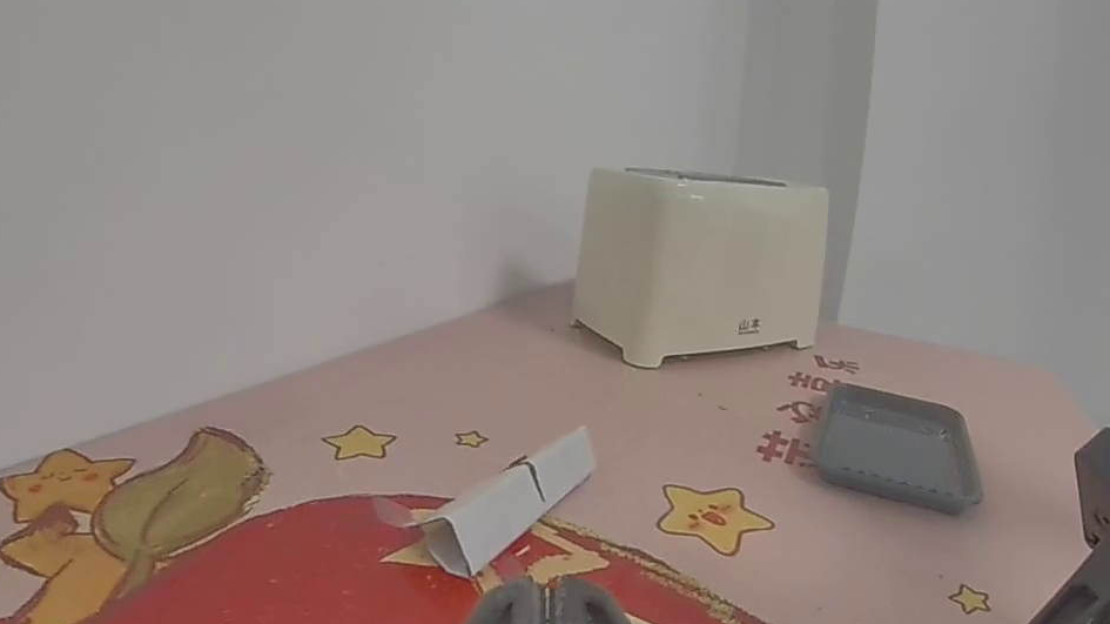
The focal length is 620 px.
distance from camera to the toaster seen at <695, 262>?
47.0 centimetres
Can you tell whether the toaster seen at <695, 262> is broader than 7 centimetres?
yes
